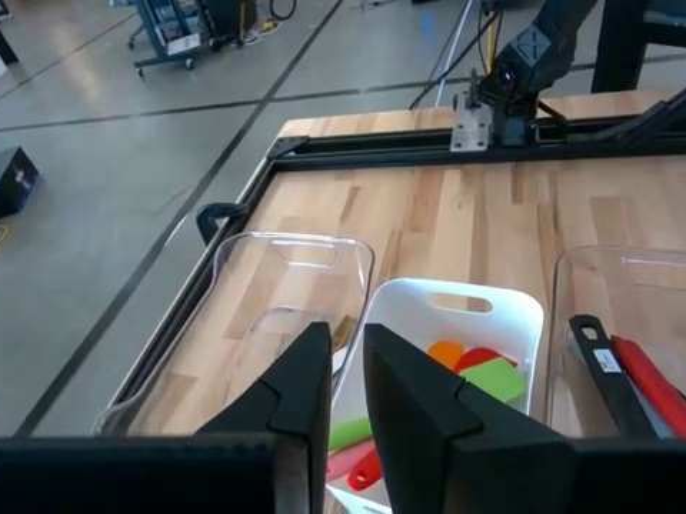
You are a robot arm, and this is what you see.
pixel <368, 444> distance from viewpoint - 31.9 centimetres.
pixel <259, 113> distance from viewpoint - 297.4 centimetres.
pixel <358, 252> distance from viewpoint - 58.2 centimetres.
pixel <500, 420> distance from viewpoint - 6.4 centimetres.
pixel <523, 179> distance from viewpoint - 62.5 centimetres.
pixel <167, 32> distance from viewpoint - 387.5 centimetres.
